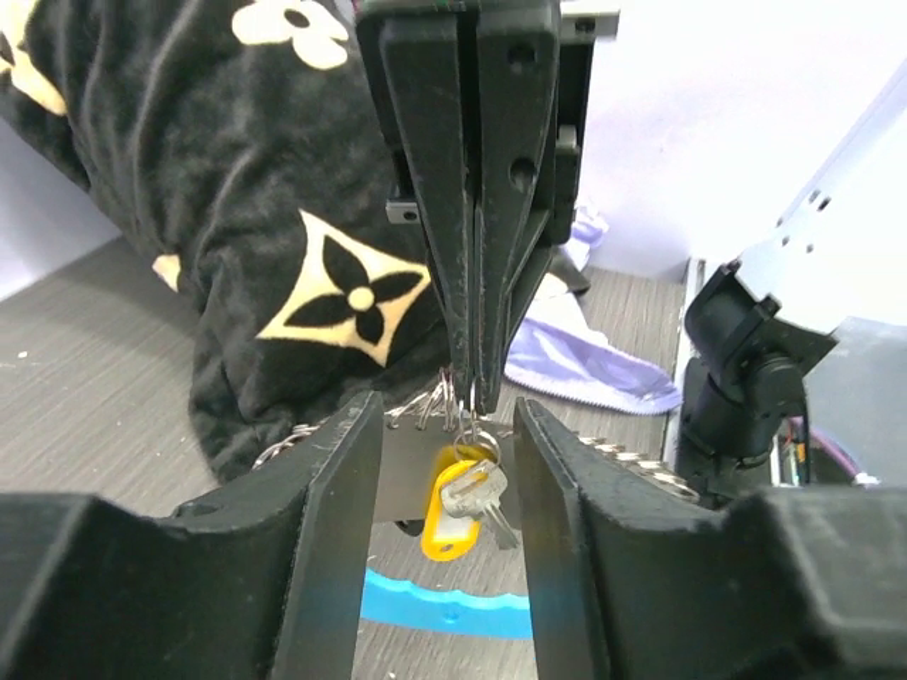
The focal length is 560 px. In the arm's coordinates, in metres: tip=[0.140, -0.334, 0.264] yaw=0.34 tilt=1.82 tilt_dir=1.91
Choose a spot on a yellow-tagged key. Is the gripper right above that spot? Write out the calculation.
Yellow-tagged key: pixel (457, 513)
Where the gripper would land: below the picture
Error right in the picture: about 0.003 m
Error up in the picture: about 0.009 m
Picture right, in the arm's axes = (cos(yaw), sin(yaw)) = (cos(0.34), sin(0.34)) = (0.943, 0.333)
Picture up, in the arm's axes = (-sin(yaw), cos(yaw)) = (-0.333, 0.943)
Move = error right * picture right + error up * picture up = 0.003 * (0.943, 0.333) + 0.009 * (-0.333, 0.943) = (0.000, 0.009) m
Goal = tip + move = (0.140, -0.334) + (0.000, 0.009) = (0.140, -0.325) m
Distance to move = sqrt(0.000^2 + 0.009^2) = 0.009 m
Lined up (within 0.02 m)? 0.009 < 0.02, so yes
